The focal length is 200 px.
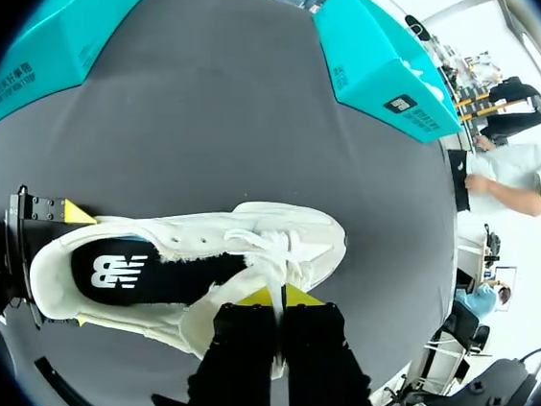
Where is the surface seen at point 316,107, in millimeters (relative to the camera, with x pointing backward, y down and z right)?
(-280, -147, 68)

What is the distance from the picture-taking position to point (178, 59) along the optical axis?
20.2cm

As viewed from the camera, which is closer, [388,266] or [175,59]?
[175,59]

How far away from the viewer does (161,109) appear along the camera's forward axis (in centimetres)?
19.2

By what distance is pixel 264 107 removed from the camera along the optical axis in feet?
0.800

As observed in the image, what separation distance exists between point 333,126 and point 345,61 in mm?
128

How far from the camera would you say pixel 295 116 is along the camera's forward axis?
262 mm

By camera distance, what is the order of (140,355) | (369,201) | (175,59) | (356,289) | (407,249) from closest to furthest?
(140,355) < (175,59) < (356,289) < (369,201) < (407,249)

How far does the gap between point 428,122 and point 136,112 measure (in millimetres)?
536

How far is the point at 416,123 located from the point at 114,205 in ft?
1.802

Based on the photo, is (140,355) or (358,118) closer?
(140,355)

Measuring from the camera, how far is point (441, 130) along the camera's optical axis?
0.343 m

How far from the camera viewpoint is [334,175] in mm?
276

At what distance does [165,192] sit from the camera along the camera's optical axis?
0.616 feet

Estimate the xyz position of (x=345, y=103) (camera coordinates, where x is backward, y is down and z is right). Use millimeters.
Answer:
(-306, -177, 130)

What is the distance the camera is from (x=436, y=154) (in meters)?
0.492

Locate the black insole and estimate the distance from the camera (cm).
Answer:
(142, 273), 14.1 cm

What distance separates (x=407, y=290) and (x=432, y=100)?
1.295 ft

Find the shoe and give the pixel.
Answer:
(189, 228)
